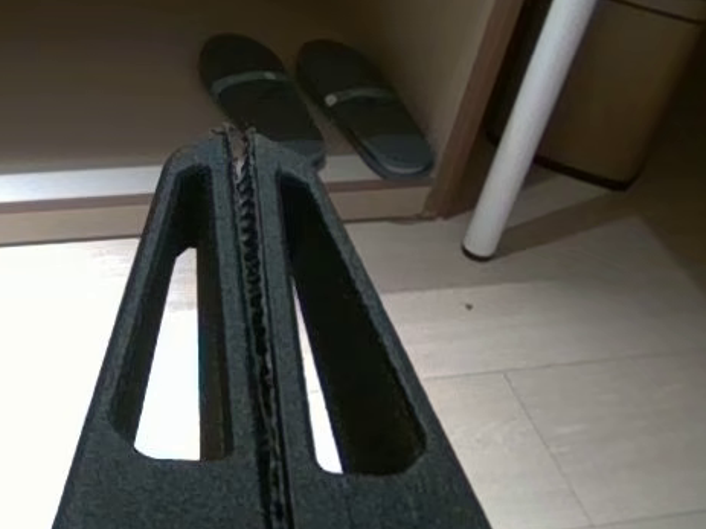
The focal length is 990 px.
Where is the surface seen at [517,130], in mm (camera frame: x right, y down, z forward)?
(176, -150, 1166)

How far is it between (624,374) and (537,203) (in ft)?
0.941

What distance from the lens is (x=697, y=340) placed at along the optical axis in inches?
49.60

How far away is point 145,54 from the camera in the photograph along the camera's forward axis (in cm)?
133.1

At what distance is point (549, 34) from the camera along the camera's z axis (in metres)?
1.098

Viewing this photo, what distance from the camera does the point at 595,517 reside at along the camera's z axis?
3.420 ft

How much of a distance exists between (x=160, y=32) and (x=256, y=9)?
0.512ft

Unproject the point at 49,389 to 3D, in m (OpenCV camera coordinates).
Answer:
(-0.314, 0.131, 0.995)

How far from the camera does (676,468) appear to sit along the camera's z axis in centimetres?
111.1

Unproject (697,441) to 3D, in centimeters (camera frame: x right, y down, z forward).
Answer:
(34.9, 18.4, 114.2)

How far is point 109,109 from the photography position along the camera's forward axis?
4.064 feet

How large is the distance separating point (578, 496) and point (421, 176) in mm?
422

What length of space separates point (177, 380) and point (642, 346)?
548 millimetres

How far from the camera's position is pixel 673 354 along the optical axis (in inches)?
48.57

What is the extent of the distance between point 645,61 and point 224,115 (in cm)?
53.4

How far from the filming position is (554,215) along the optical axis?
1.379m

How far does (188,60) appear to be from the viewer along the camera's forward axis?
4.394ft

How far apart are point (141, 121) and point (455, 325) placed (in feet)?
1.502
